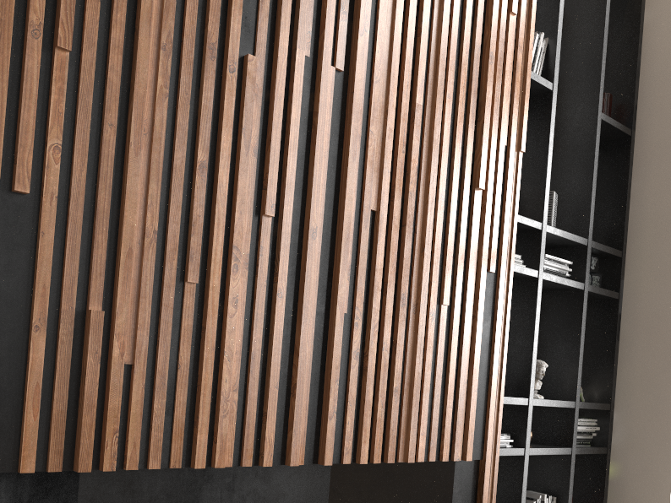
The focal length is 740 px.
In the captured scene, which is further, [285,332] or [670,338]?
[670,338]

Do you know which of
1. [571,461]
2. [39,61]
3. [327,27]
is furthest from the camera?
[571,461]

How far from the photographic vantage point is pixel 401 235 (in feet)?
11.0

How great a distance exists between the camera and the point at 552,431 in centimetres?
459

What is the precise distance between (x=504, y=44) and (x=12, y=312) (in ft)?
8.96

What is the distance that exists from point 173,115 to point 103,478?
139 centimetres

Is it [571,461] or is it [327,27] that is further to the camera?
[571,461]

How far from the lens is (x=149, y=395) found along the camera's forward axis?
97.9 inches

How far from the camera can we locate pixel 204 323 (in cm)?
264

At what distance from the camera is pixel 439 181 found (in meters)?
3.53

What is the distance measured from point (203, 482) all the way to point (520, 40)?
8.93 feet

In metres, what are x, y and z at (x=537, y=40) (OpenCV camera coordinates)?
(1.17, -1.20, 4.51)

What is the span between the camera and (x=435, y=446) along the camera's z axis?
3.40 metres

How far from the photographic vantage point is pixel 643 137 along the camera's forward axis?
16.6ft

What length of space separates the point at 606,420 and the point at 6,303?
3.91 metres

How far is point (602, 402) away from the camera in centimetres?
484

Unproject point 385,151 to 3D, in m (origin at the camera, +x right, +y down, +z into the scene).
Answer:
(0.22, -0.42, 3.28)

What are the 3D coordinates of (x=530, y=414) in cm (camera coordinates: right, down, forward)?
(113, 94, 418)

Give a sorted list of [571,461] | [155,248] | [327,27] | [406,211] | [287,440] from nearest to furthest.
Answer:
[155,248]
[287,440]
[327,27]
[406,211]
[571,461]

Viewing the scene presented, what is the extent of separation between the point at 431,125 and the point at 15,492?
7.64ft

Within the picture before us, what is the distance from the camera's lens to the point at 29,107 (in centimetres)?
231

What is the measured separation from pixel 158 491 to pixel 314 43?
6.28 feet

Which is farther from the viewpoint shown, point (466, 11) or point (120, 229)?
point (466, 11)
